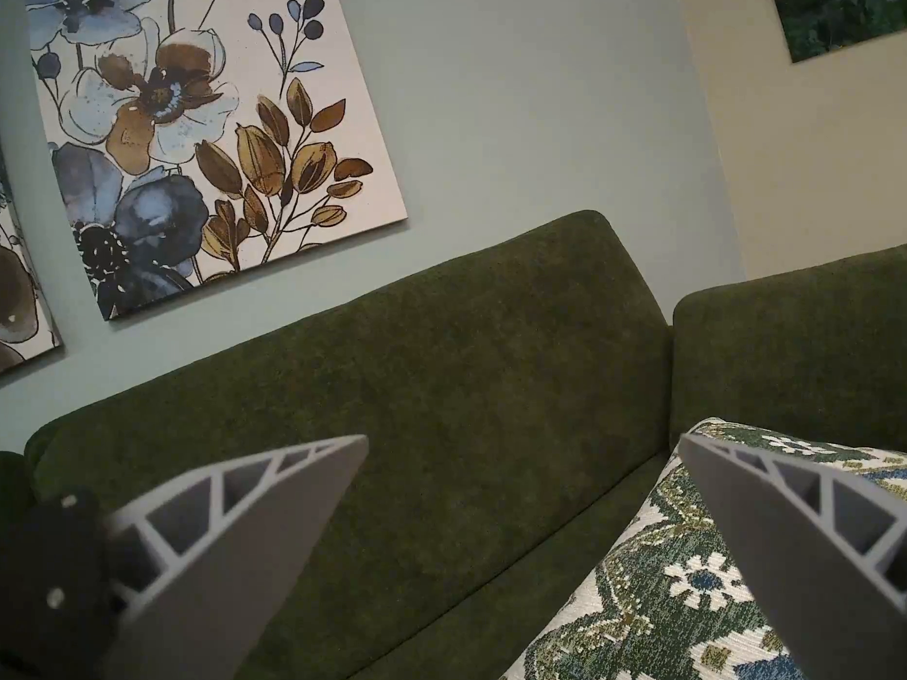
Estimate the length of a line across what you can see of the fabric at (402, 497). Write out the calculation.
Real size ≈ 43.4 cm
Endpoints: (304, 319), (460, 601)
Apparent size = √((460 − 304)² + (601 − 319)²) = 322 px
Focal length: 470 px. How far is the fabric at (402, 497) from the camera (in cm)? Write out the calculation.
Depth = focal length × real size / apparent size = 470 × 43.4 / 322 = 63.3 cm
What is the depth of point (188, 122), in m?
0.784
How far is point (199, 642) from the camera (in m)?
0.061
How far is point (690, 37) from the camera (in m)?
1.529
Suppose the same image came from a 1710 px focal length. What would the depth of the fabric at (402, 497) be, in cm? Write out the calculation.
Depth = focal length × real size / apparent size = 1710 × 43.4 / 322 = 230.5 cm
